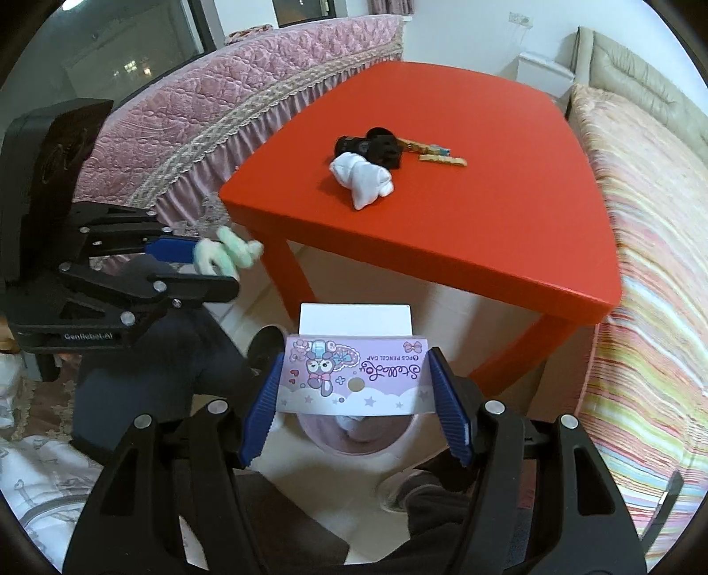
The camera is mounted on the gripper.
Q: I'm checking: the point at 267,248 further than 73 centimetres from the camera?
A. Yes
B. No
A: B
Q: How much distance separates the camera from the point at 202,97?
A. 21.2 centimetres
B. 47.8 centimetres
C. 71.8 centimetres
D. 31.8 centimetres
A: D
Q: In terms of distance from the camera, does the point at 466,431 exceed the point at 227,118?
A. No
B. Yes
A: A
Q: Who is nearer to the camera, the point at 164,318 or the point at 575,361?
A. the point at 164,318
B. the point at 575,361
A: A
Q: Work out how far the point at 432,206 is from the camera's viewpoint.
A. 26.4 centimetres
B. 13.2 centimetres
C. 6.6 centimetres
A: A
